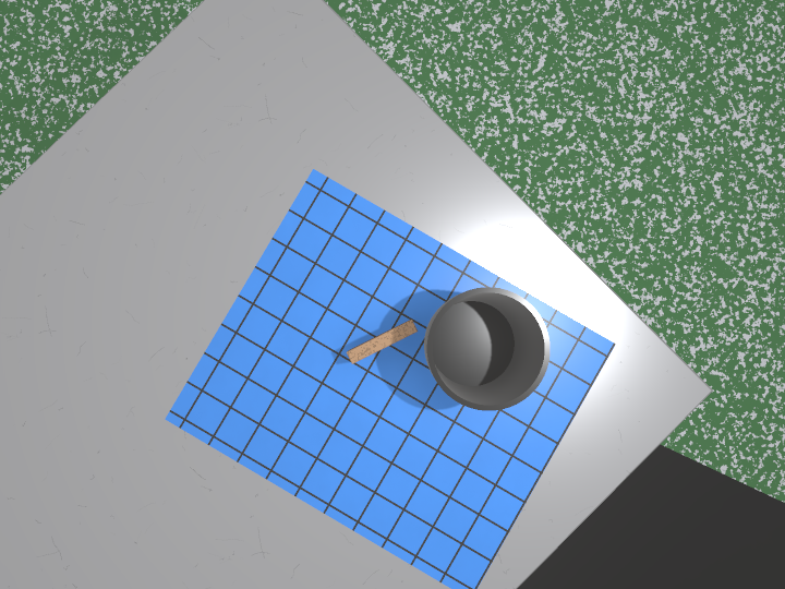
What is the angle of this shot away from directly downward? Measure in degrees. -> 2 degrees
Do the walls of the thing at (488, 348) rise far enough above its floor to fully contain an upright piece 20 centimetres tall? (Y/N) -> N
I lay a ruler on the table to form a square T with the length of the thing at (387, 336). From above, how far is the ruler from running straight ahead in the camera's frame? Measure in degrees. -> 27 degrees
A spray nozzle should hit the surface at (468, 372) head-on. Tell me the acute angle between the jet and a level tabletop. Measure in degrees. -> 90 degrees
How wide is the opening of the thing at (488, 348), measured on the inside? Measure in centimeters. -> 9 centimetres
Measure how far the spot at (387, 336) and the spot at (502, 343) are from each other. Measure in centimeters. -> 12 centimetres
